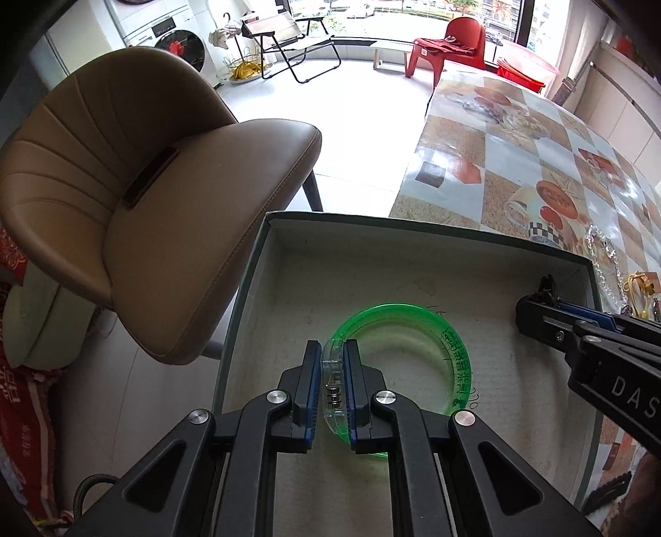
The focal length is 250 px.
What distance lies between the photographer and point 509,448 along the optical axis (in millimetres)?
48

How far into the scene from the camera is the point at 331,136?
1046 millimetres

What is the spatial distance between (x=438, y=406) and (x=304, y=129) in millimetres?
475

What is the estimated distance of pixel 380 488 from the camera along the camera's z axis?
10.0cm

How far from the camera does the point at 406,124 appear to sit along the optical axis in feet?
3.419

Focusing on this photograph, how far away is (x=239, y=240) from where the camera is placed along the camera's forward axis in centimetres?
33.2

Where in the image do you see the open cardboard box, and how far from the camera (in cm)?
[372, 264], 14.6 cm

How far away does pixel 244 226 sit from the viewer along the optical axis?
0.337 meters

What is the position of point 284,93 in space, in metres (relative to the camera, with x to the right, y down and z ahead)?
(-0.310, -1.207, 1.280)

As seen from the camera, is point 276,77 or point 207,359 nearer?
point 207,359

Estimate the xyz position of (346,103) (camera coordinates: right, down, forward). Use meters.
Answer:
(0.073, -0.977, 1.150)

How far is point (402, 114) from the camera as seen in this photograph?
107.7 centimetres

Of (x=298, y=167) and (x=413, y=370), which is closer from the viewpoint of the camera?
(x=413, y=370)

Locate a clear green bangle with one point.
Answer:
[430,326]

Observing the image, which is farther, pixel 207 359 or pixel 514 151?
pixel 207 359

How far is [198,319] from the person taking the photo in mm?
302

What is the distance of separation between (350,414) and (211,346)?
0.400 metres

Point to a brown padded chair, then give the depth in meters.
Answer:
(145, 207), 0.385 meters

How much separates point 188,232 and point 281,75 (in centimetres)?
181.9

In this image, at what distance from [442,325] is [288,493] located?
123 millimetres
